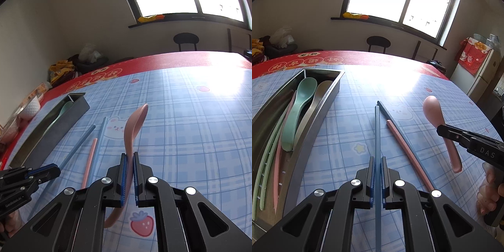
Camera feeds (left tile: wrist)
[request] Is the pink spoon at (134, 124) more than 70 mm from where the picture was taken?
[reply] Yes.
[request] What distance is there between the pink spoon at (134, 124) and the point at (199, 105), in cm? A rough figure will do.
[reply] 13 cm.
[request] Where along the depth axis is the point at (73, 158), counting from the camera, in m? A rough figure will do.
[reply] 0.19 m.
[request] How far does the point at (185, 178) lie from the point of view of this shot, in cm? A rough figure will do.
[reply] 11 cm.
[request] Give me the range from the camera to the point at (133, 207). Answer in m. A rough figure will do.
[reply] 0.11 m.
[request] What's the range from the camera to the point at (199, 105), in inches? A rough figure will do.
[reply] 7 in.
